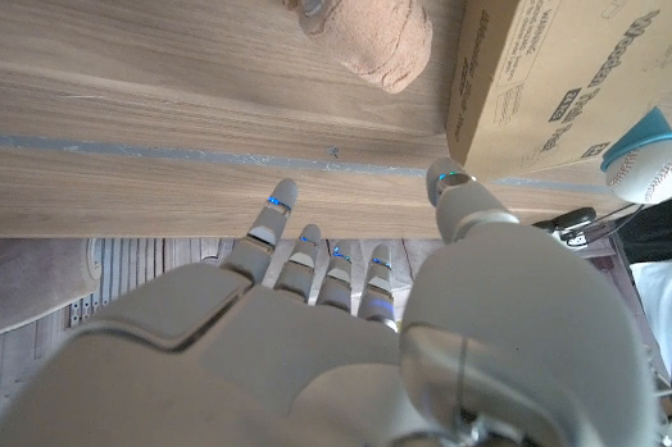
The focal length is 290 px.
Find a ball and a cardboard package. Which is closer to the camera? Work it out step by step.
Ball: at (650, 172), depth ≈ 30.8 cm
Cardboard package: at (571, 64), depth ≈ 17.2 cm
Comparison: 17.2 < 30.8
Closer to the camera: cardboard package
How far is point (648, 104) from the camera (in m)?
0.21
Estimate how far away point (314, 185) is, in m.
0.40
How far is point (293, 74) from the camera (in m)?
0.23
